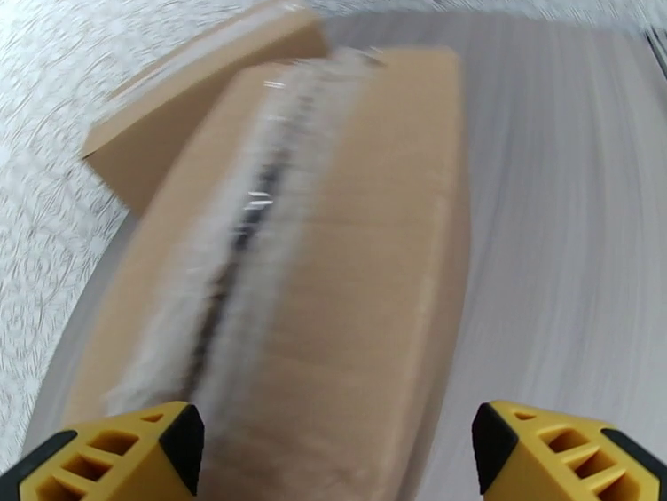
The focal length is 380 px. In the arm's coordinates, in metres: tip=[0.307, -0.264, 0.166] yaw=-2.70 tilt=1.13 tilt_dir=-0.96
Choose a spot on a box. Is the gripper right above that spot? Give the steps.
Box: at (143, 128)
Where the gripper would land: (343, 429)
Error right in the picture ≈ -0.158 m
Error up in the picture ≈ 0.208 m
Picture right, in the arm's axes = (cos(yaw), sin(yaw)) = (cos(-2.70), sin(-2.70)) = (-0.904, -0.427)
Picture up, in the arm's axes = (-sin(yaw), cos(yaw)) = (0.427, -0.904)
Move = error right × picture right + error up × picture up = -0.158 × (-0.904, -0.427) + 0.208 × (0.427, -0.904) = (0.232, -0.121) m
New position = tip + move = (0.307, -0.264) + (0.232, -0.121) = (0.539, -0.385) m
Length of the move = √(0.232² + (-0.121)²) = 0.262 m
Lined up (within 0.02 m)? 0.262 ≥ 0.02, so no
